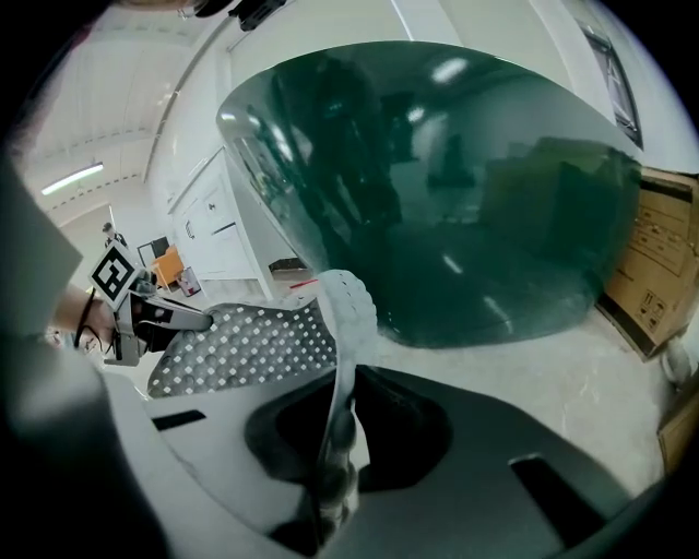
From the viewpoint of this photo, pixel x=490, y=367 is 0.306 m away.
In this image, the depth of pixel x=447, y=378 is roughly 0.320 m.
The distance from the camera to pixel x=460, y=387 is 0.292 m.
The camera is separated from pixel x=225, y=240 by 0.698 m.
Between pixel x=216, y=249 and pixel x=431, y=335, the one closer to the camera is pixel x=431, y=335.
As far as I can tell, pixel x=223, y=180 is 0.524 m from the camera.
A string stretched from pixel x=216, y=249 to pixel x=447, y=378 would measure 1.156 m.
Straight-line distance, pixel x=490, y=367 to pixel x=225, y=240: 1.132 m.
